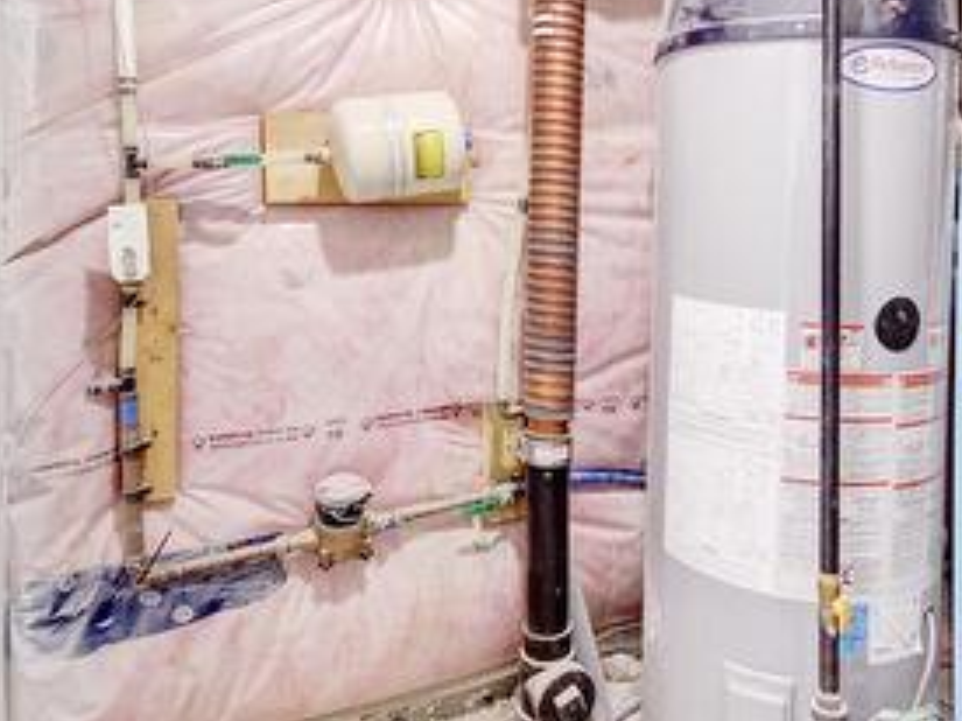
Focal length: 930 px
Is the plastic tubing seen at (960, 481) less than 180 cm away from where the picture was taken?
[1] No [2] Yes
2
